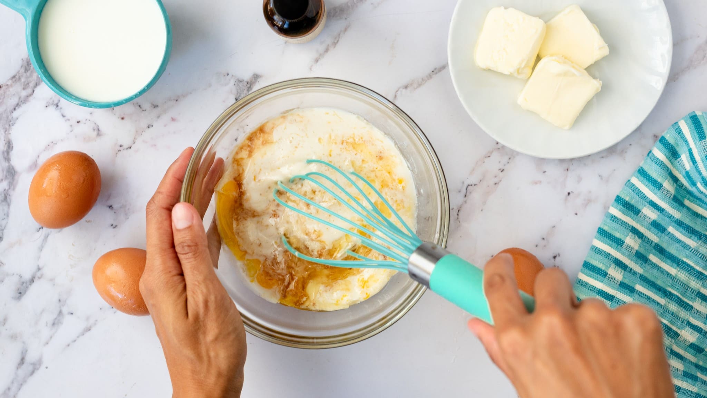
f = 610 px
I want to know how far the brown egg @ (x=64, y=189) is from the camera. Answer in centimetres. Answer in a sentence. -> In this image, the depth of the brown egg @ (x=64, y=189) is roughly 42.4 centimetres.
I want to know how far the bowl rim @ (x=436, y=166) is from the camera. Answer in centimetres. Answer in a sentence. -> In this image, the depth of the bowl rim @ (x=436, y=166) is roughly 40.6 centimetres.
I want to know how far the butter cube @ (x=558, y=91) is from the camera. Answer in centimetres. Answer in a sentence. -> In this image, the depth of the butter cube @ (x=558, y=91) is roughly 41.8 centimetres.
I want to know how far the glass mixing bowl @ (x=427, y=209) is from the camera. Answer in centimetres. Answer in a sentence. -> In this image, the depth of the glass mixing bowl @ (x=427, y=209) is roughly 43.6 centimetres.
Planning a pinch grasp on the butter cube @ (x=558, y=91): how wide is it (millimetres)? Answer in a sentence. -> The butter cube @ (x=558, y=91) is approximately 50 millimetres in width.
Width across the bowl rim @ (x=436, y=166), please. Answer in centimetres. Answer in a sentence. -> To fit around the bowl rim @ (x=436, y=166), the fingers should spread 17.5 centimetres.
